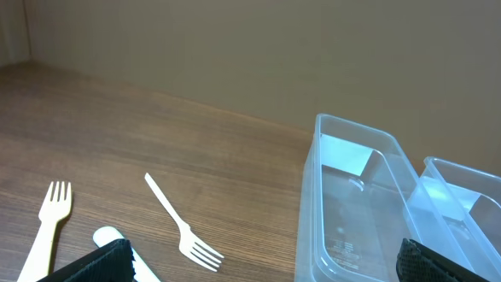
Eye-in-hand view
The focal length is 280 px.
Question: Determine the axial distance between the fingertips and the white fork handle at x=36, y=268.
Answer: approximately 3.7 in

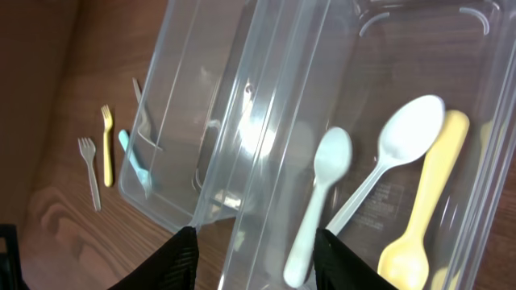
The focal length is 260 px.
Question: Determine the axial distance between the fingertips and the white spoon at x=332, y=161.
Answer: approximately 5.9 in

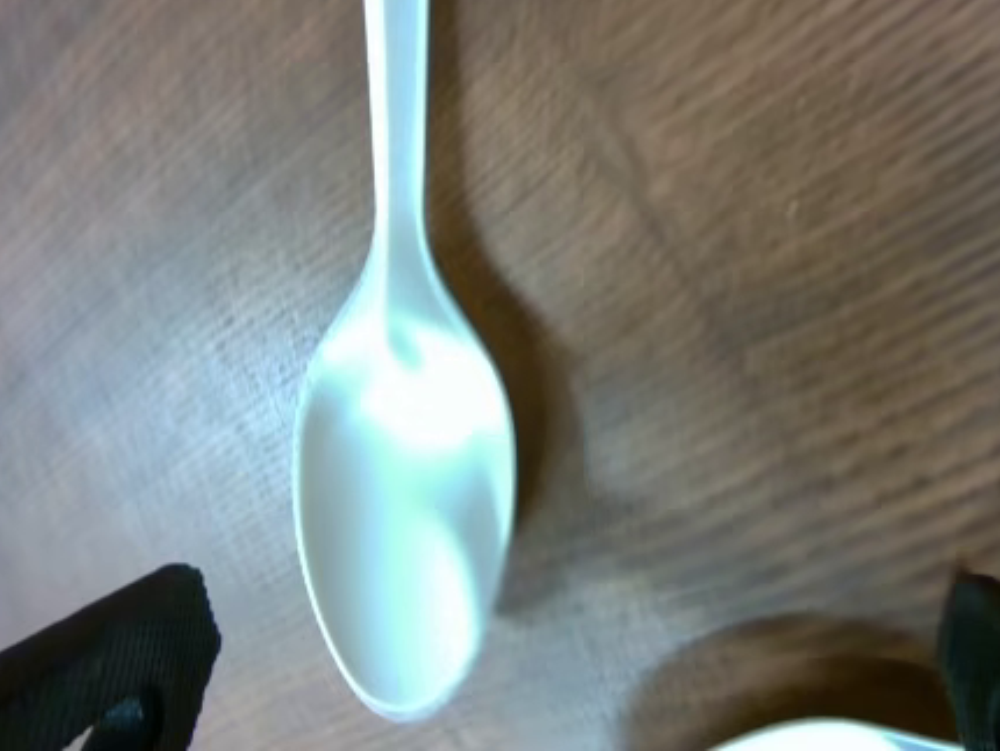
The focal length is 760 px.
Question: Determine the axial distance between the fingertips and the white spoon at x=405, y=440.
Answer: approximately 0.8 in

